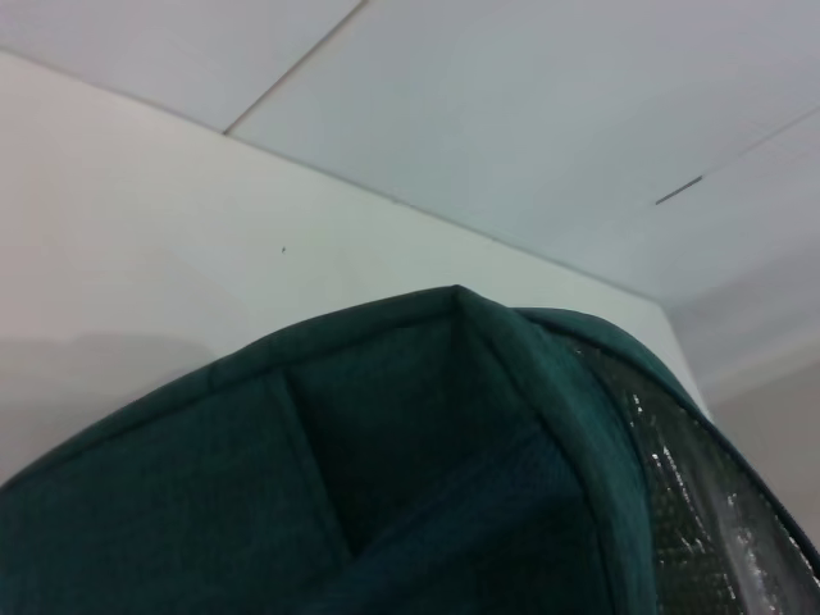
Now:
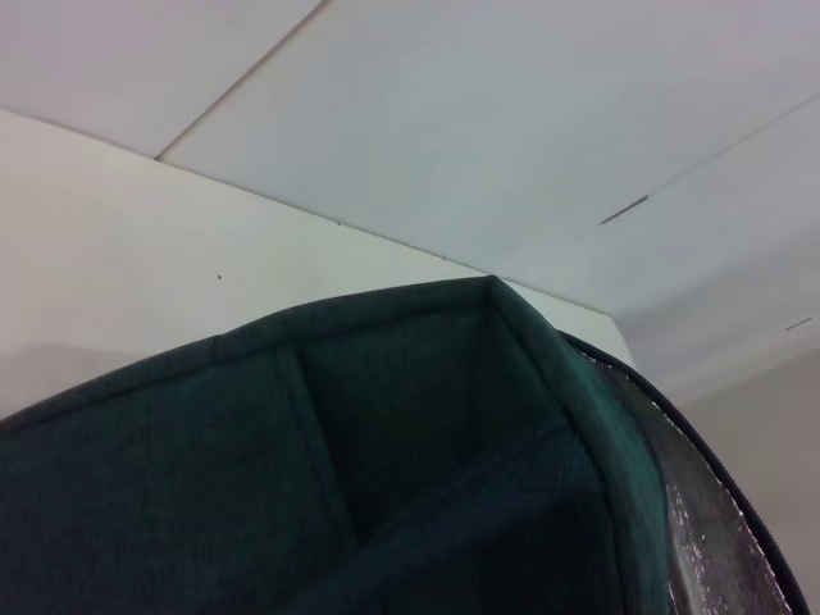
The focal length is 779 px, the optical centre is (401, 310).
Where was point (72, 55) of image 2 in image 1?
[149, 29]
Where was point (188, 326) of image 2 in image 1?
[255, 293]
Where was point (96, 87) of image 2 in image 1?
[170, 62]
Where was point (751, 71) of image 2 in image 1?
[810, 48]
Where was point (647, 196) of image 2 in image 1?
[701, 177]
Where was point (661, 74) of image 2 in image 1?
[720, 51]
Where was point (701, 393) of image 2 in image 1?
[748, 388]
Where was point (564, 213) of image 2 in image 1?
[616, 194]
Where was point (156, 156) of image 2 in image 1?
[224, 131]
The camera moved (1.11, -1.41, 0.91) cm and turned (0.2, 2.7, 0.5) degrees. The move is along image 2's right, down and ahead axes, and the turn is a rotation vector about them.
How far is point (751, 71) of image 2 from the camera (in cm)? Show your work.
Match in image 1: (810, 48)
Lens distortion: small
With the camera's turn undone = (810, 48) rotated by (-0.2, -2.7, -0.5) degrees = (762, 54)
Shift in y = 54 - 71 = -17 px
Pixels from centre = 54 - 310 = -256 px
Depth = (focal length × move down - pixels from centre × move ahead) / shift = (779 × (-1.41) - (-256) × 0.91) / (-17) = (-1098.39 - (-232.96)) / (-17) = -865.43 / (-17) = 50.9 cm
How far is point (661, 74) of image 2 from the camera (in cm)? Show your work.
Match in image 1: (720, 51)
Lens distortion: small
With the camera's turn undone = (720, 51) rotated by (-0.2, -2.7, -0.5) degrees = (675, 56)
Shift in y = 56 - 74 = -18 px
Pixels from centre = 56 - 310 = -254 px
Depth = (focal length × move down - pixels from centre × move ahead) / shift = (779 × (-1.41) - (-254) × 0.91) / (-18) = (-1098.39 - (-231.14)) / (-18) = -867.25 / (-18) = 48.2 cm
